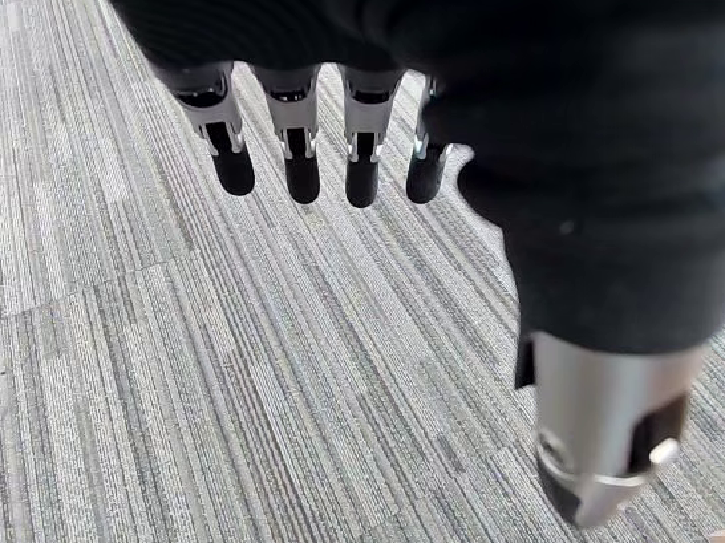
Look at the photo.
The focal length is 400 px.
the spot at pixel (534, 483) further from lens than the spot at pixel (466, 16)
Write 1 for yes and 0 for no.
Answer:
1
Depth check: which is nearer the camera, the spot at pixel (49, 55) or the spot at pixel (79, 250)? Use a full sentence.
Answer:
Of the spot at pixel (49, 55) and the spot at pixel (79, 250), the shallower in depth is the spot at pixel (79, 250).
Tell me the distance from the camera to the spot at pixel (418, 244). Use a full sentence.
Answer:
Along the camera's viewing axis, the spot at pixel (418, 244) is 68.5cm out.
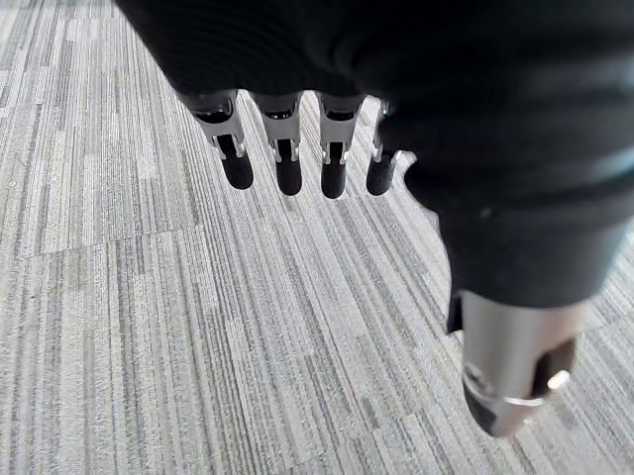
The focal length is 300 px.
the spot at pixel (183, 119) further from lens than the spot at pixel (212, 441)
Write 1 for yes and 0 for no.
Answer:
1
Depth check: which is nearer the camera, the spot at pixel (27, 58) or the spot at pixel (106, 254)? Use a full sentence.
Answer:
Of the spot at pixel (27, 58) and the spot at pixel (106, 254), the shallower in depth is the spot at pixel (106, 254).
Tell me the distance from the camera to the spot at pixel (238, 247). Use a full sentence.
Answer:
Along the camera's viewing axis, the spot at pixel (238, 247) is 61.9cm out.
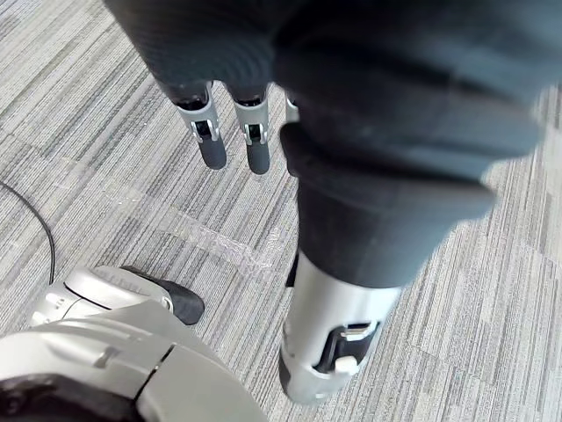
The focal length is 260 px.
the spot at pixel (112, 260) further from lens than the spot at pixel (385, 241)
Write 1 for yes and 0 for no.
Answer:
1
Depth check: which is nearer the camera, the spot at pixel (145, 393) or the spot at pixel (511, 392)? Use a full sentence.
Answer:
Of the spot at pixel (145, 393) and the spot at pixel (511, 392), the shallower in depth is the spot at pixel (145, 393).
Tell me the distance from the camera to the spot at pixel (201, 331). Use a full sentence.
Answer:
Along the camera's viewing axis, the spot at pixel (201, 331) is 54.0cm out.
